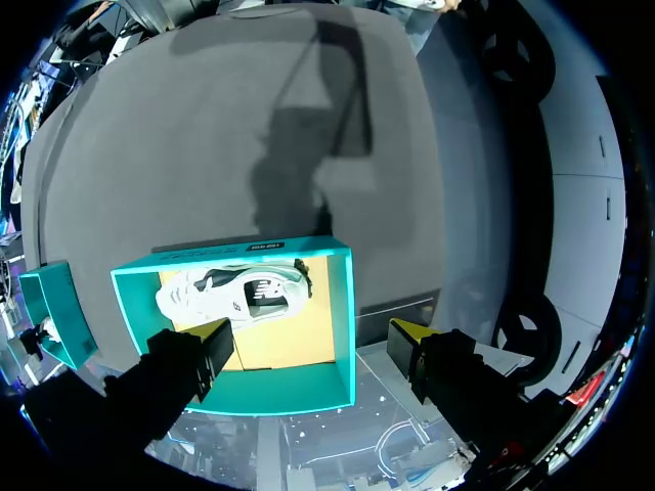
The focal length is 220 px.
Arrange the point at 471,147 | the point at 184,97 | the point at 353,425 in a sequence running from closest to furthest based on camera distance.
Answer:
the point at 184,97
the point at 353,425
the point at 471,147

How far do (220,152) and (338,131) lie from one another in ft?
0.737

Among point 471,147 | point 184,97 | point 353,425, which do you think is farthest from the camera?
point 471,147

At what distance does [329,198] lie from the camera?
39.0cm

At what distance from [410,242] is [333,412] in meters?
0.503

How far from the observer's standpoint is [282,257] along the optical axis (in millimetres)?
255

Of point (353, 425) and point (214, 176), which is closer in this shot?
point (214, 176)

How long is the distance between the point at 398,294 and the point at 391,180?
0.243 metres

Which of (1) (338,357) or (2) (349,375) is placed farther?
(1) (338,357)

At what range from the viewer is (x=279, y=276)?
11.79 inches

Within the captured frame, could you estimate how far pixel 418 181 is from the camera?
0.412 m

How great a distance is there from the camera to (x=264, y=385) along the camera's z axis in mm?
371

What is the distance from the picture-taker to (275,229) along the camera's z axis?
0.385m

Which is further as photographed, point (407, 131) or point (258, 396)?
point (407, 131)

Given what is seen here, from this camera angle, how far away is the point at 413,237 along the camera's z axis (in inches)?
16.94

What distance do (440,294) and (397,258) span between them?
0.172 m

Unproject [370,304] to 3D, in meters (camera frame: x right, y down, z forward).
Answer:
(0.107, 0.126, 0.441)

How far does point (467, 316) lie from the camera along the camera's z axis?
52.38 inches

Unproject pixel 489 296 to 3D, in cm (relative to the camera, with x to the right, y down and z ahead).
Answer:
(141.9, 43.1, 137.4)

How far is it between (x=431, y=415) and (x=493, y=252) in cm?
166.8

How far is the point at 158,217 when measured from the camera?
1.124ft

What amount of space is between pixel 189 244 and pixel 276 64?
1.331 feet

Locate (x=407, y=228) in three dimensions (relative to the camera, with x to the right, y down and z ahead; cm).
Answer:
(18.1, -3.4, 42.5)
